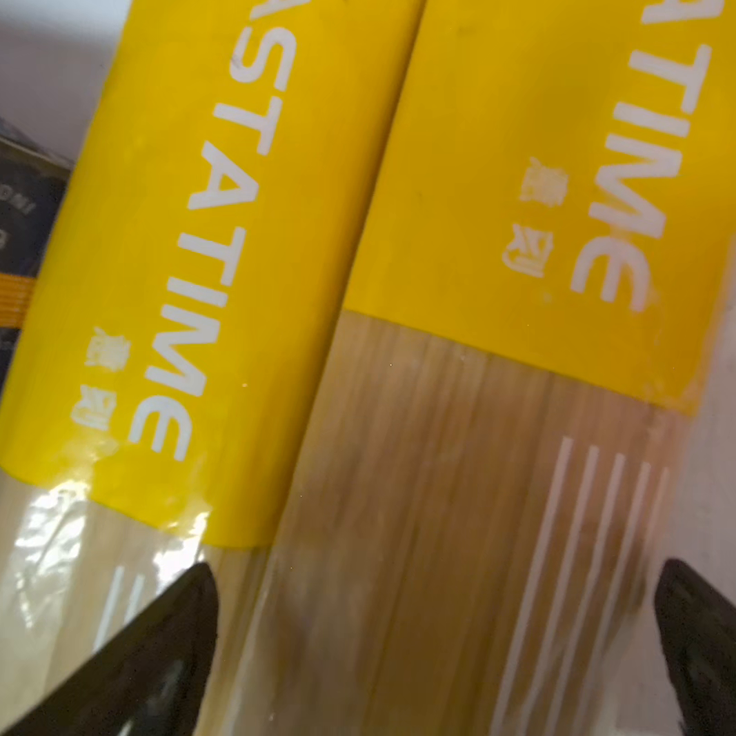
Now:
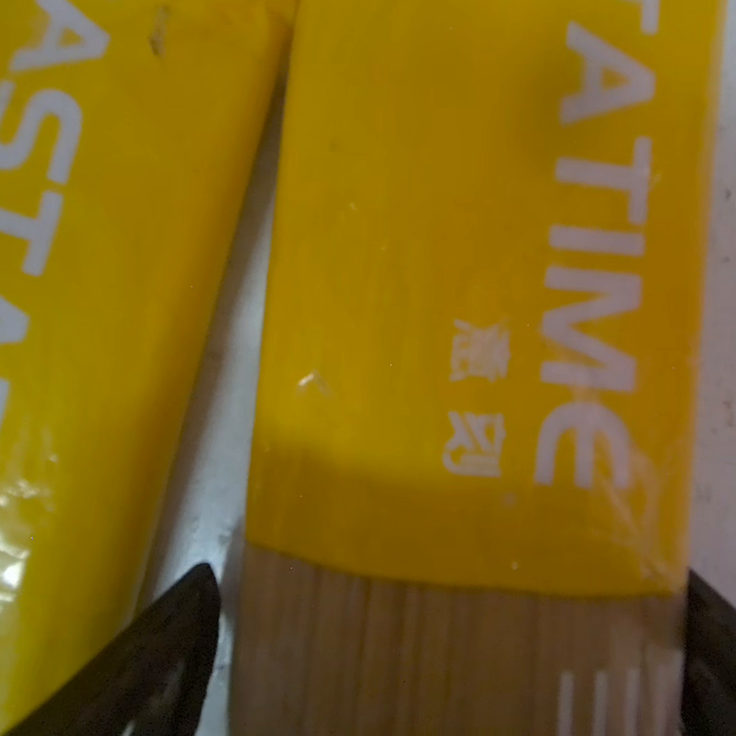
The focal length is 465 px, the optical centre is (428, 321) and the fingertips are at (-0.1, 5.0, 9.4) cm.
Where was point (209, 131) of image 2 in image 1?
[375, 53]
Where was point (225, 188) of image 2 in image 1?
[384, 97]
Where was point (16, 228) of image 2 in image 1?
[253, 123]
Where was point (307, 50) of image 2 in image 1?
out of view
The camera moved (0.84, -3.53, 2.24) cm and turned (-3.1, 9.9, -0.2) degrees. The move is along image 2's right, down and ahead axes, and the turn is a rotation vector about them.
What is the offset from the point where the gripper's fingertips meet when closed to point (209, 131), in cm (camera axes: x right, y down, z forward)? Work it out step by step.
Same point in image 1: (375, 53)
Lens distortion: small, but non-square pixels can throw off triangulation
Estimated depth ≈ 8.5 cm
Right of the camera ≈ -4.0 cm
Down from the camera ≈ -3.3 cm
Offset = (right, down, depth) - fingertips = (-4.0, -3.3, 8.5) - (-0.1, 5.0, 9.4) = (-3.9, -8.3, -0.9) cm
If I closed now, would that point be between the fingertips? no
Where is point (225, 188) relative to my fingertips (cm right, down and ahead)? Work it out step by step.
Same point in image 1: (384, 97)
Lens distortion: small, but non-square pixels can throw off triangulation
Estimated depth ≈ 8.9 cm
Right of the camera = (x - centre x) * depth / focal length = (225 - 428) * 8.9 / 465 = -3.9 cm
Down from the camera = (y - centre y) * depth / focal length = (188 - 321) * 8.9 / 465 = -2.5 cm
Offset = (right, down, depth) - fingertips = (-3.9, -2.5, 8.9) - (-0.1, 5.0, 9.4) = (-3.8, -7.5, -0.5) cm
If I closed now, would that point be between the fingertips? no
